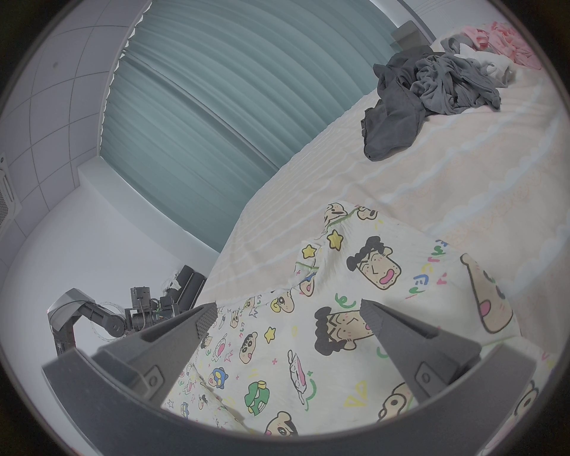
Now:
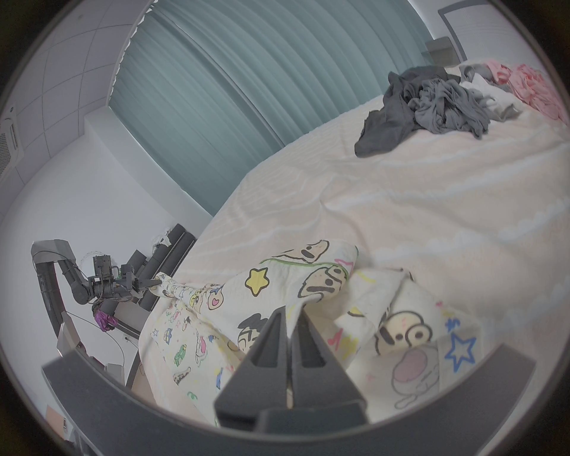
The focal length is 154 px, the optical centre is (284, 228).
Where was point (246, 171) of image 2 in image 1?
[245, 201]
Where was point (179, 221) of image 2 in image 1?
[186, 262]
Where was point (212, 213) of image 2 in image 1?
[219, 249]
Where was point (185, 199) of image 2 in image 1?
[188, 239]
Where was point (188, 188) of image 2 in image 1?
[190, 228]
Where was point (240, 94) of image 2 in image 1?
[225, 126]
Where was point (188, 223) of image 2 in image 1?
[195, 264]
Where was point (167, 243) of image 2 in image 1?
[177, 287]
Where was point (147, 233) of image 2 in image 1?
[156, 277]
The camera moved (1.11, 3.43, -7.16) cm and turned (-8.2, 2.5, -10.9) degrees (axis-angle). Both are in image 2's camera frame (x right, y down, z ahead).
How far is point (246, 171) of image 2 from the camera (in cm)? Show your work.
Same point in image 1: (245, 201)
Lens distortion: small
Corrected for the turn = (245, 201) rotated by (8.2, -2.5, 10.9) degrees = (244, 169)
Parallax in x = 244 - 246 = -2 px, too small to triangulate
Depth ≈ 169.9 cm
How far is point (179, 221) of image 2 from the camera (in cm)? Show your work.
Same point in image 1: (186, 262)
Lens distortion: too large to triangulate
Depth ≈ 195.7 cm
